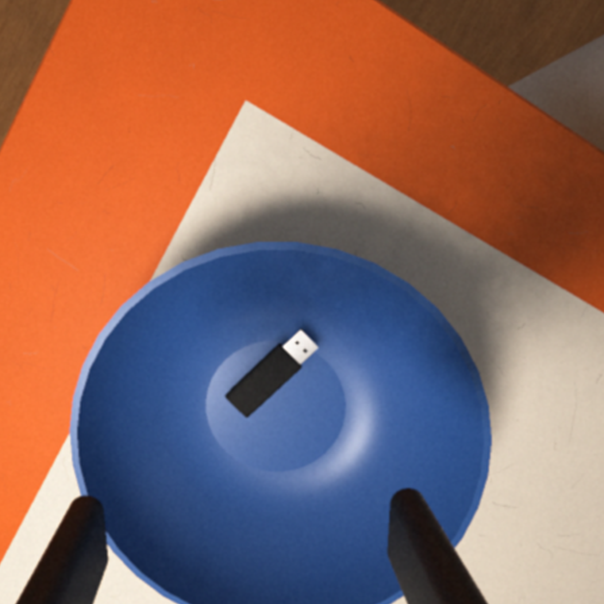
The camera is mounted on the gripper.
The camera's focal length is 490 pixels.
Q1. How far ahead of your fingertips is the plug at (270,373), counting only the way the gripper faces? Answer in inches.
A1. 4.0 in

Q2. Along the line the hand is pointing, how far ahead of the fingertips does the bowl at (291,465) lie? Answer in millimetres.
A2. 108 mm

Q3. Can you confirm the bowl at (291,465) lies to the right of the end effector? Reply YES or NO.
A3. YES

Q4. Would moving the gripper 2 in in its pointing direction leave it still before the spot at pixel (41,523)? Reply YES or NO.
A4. YES

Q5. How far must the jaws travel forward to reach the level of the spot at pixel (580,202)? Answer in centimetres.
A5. 10.8 cm

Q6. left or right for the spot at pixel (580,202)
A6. right

